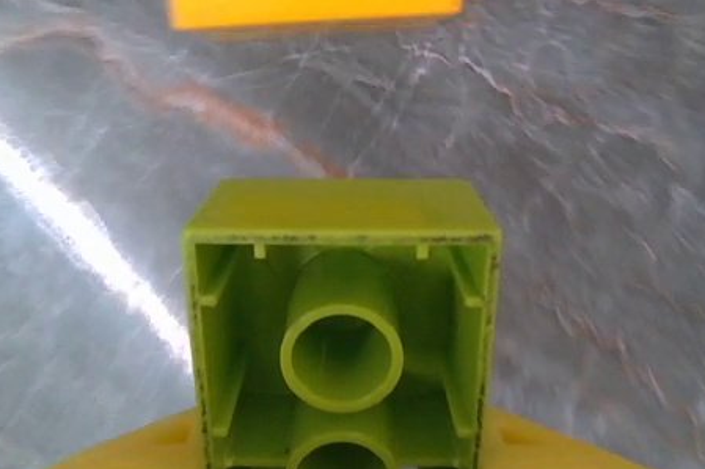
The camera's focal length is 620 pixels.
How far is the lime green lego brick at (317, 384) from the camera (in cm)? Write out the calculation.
True size: about 3.1 cm
Endpoints: (197, 384), (485, 384)
Apparent size = 485 - 197 = 288 px
Distance = focal length * true size / apparent size = 620 * 3.1 / 288 = 6.7 cm
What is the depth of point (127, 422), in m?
0.126
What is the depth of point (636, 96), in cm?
11.7
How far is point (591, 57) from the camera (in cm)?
11.5
